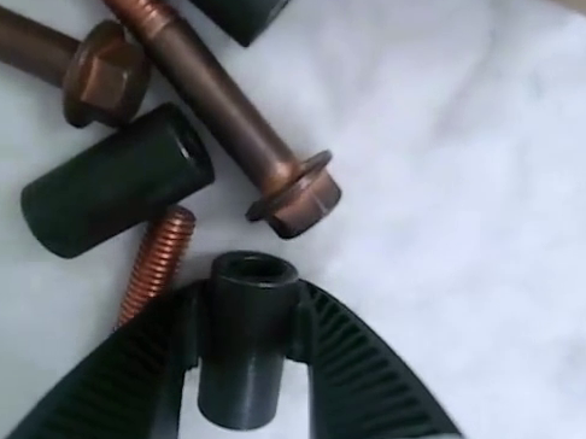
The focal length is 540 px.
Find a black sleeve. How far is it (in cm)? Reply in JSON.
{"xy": [244, 355], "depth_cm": 11.1}
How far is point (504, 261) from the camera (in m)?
0.118
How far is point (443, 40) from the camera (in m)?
0.104
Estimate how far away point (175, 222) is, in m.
0.109
